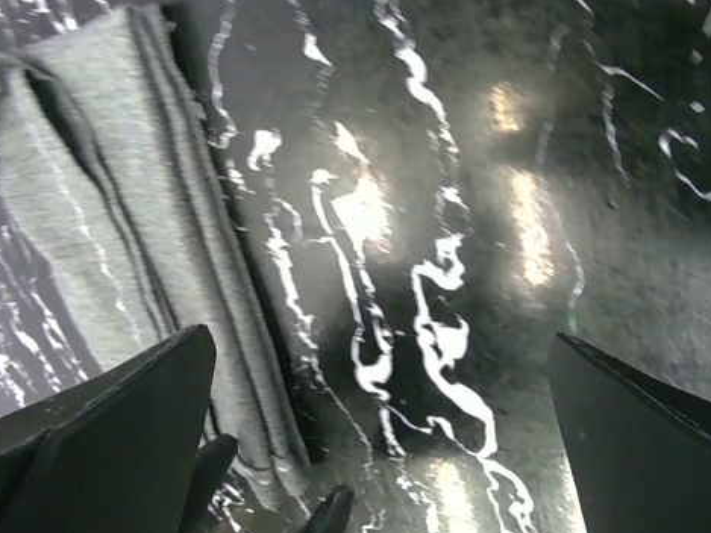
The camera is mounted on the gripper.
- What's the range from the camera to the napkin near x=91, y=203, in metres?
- 0.308 metres
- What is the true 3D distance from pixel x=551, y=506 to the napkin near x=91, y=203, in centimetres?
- 26.0 centimetres
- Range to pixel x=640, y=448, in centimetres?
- 9.4 centimetres
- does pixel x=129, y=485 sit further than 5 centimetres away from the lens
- yep
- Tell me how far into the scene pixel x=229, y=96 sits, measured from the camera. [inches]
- 9.7 inches
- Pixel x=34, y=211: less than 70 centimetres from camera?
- yep
